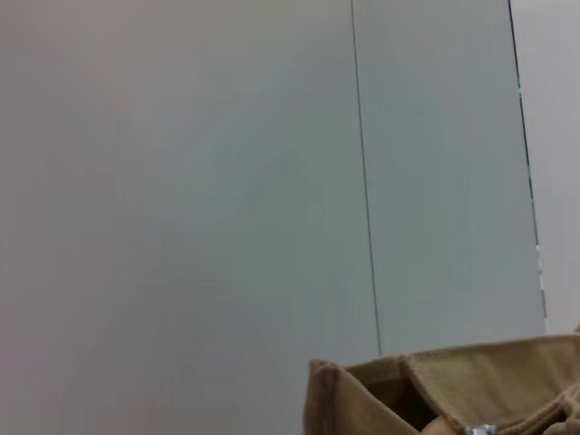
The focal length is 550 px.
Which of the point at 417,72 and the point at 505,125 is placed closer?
the point at 417,72

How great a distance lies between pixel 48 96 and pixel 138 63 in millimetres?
78

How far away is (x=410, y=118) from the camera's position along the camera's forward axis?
69.1cm

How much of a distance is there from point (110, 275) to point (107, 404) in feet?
0.31

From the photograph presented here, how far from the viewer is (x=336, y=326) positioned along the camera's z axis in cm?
56.4

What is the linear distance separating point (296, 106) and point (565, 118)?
0.56 m

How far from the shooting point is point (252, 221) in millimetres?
500

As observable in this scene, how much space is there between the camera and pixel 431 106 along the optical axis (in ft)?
2.38

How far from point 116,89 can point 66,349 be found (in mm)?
195

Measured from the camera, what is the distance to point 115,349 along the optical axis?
1.339 ft

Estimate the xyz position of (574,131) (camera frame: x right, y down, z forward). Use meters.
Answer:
(0.464, -0.141, 0.893)

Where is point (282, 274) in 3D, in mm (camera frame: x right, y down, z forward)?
(-2, 51, 520)

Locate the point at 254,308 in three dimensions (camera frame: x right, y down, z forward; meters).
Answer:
(-0.027, 0.080, 0.494)

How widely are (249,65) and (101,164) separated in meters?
0.18

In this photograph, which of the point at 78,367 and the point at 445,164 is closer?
the point at 78,367

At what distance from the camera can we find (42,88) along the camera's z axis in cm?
38.8

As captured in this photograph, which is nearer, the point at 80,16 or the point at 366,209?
the point at 80,16

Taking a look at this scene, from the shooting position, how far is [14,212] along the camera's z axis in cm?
37.2

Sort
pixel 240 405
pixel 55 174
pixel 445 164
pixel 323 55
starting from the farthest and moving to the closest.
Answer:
1. pixel 445 164
2. pixel 323 55
3. pixel 240 405
4. pixel 55 174

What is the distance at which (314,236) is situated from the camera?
1.817 feet

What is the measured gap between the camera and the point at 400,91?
2.225 feet

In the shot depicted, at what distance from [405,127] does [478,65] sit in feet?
0.74

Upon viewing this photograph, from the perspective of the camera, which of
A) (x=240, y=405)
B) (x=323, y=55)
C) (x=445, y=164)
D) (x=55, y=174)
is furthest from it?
(x=445, y=164)
